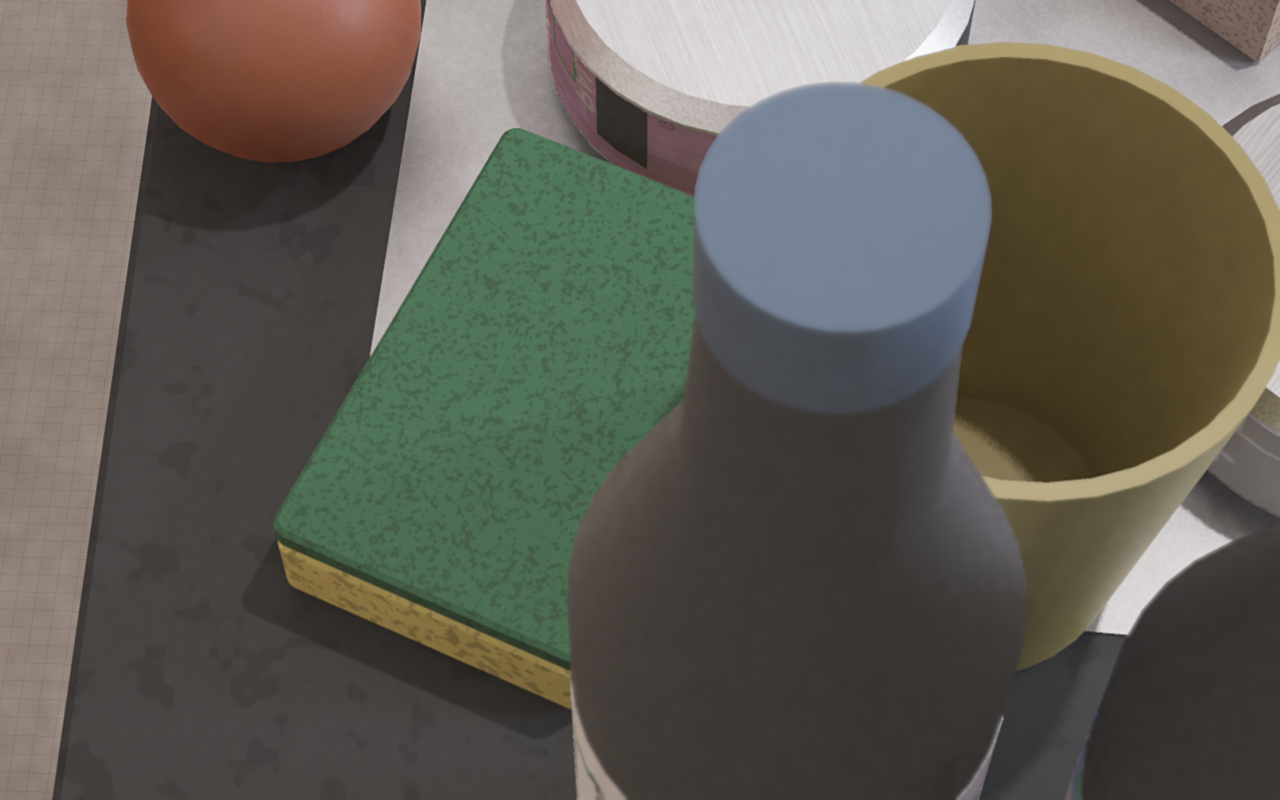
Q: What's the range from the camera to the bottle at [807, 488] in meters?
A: The distance between the lens and the bottle at [807, 488] is 0.306 m.
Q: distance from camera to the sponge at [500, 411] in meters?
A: The distance from the camera to the sponge at [500, 411] is 0.506 m.
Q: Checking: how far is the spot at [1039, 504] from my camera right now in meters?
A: Measured from the camera, the spot at [1039, 504] is 0.419 m away.
